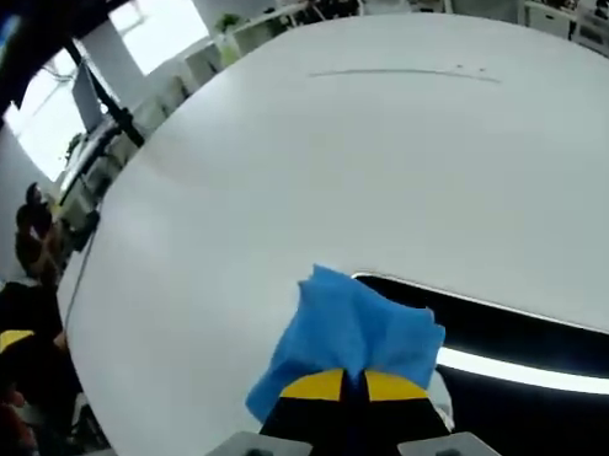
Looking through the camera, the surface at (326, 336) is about 11.5 cm away.
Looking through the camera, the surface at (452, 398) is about 9.2 cm away.
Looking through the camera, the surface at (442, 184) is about 17.2 cm away.
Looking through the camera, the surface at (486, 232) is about 13.8 cm away.
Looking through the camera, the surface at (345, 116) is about 26.8 cm away.
